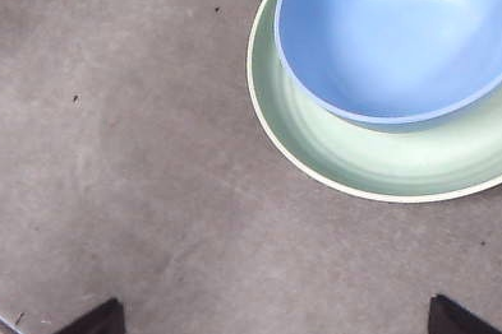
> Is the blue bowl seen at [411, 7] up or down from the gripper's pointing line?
up
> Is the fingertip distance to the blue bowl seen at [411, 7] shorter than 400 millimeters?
yes
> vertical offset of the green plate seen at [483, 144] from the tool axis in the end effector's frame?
down 0.026 meters
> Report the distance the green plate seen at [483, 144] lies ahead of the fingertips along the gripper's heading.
around 0.199 meters
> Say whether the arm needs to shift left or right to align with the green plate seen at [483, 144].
right
